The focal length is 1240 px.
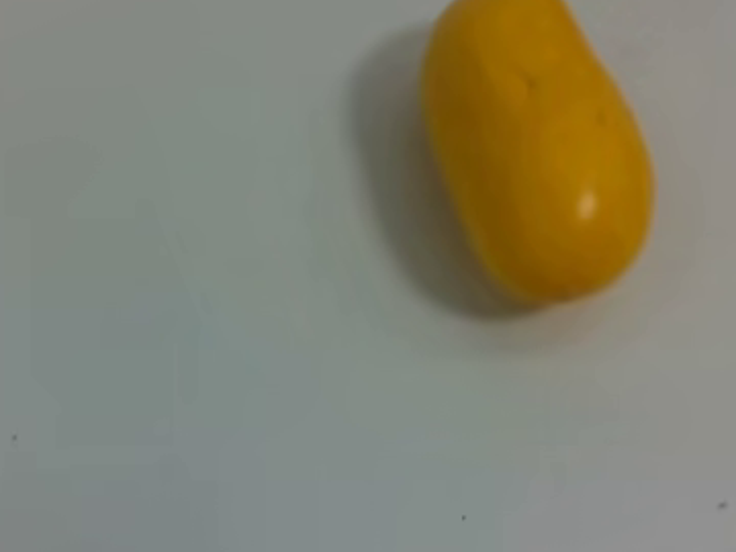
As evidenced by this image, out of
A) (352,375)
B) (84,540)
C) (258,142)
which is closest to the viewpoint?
(84,540)

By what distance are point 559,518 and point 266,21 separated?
0.678 ft

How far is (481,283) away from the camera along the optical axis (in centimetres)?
40.4

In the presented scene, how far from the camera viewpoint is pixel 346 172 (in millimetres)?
422

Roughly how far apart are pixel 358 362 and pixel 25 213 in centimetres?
12.0

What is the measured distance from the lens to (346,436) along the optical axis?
1.217 feet

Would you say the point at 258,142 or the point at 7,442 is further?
the point at 258,142

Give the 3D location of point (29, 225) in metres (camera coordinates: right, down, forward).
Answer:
(-0.110, -0.016, 0.398)

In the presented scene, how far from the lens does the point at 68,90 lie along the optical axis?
42.8 centimetres

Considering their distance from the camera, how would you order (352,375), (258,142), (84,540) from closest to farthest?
1. (84,540)
2. (352,375)
3. (258,142)

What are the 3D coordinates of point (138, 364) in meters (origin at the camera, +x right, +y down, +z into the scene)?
(-0.071, 0.027, 0.376)

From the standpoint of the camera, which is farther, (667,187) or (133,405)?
(667,187)

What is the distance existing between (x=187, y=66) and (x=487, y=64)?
0.384 ft

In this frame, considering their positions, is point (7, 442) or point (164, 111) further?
point (164, 111)

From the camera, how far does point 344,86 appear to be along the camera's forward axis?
17.36 inches

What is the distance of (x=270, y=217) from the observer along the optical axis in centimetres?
40.9

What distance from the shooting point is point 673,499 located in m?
0.371

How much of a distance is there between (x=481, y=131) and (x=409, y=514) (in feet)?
0.376

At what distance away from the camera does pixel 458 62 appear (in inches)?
15.06

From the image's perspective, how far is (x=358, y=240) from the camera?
1.339ft

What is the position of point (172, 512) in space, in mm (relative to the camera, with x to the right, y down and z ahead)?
(-56, 68, 353)

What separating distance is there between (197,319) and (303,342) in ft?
0.112

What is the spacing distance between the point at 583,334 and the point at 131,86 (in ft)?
0.577
